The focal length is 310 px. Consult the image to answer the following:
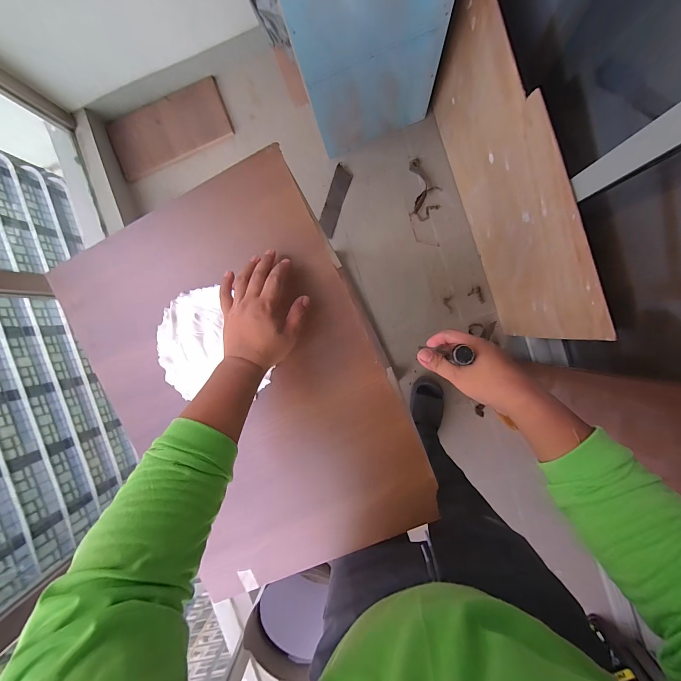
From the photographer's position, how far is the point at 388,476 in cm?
47.3

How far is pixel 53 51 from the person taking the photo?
947 millimetres

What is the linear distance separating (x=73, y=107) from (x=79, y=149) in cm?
12.4

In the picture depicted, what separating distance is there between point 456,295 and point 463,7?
727 mm

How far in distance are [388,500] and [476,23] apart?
3.418 ft

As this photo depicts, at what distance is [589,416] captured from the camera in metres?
0.733

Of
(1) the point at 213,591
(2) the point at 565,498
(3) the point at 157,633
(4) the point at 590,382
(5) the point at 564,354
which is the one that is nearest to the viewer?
(3) the point at 157,633

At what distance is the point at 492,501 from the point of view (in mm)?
1037

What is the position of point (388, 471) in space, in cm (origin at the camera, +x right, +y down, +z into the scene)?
(7.3, 19.7, 47.1)

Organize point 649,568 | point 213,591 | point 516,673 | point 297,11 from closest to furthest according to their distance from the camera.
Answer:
1. point 516,673
2. point 649,568
3. point 213,591
4. point 297,11

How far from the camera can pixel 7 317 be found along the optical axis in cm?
43.0

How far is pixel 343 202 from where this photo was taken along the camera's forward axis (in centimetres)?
110.5

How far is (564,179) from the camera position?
64.3 cm

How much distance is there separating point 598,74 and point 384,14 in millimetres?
772

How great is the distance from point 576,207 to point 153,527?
85.5cm

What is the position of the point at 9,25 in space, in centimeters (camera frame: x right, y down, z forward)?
(-90.7, -86.4, 86.0)

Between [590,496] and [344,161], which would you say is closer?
[590,496]

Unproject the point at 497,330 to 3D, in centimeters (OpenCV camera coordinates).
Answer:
(53.0, -3.5, 106.2)

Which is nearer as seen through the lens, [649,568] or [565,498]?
[649,568]

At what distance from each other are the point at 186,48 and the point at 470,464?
1.840 meters

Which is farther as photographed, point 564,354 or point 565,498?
point 564,354

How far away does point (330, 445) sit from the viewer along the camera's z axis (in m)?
0.492

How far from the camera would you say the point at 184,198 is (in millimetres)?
463
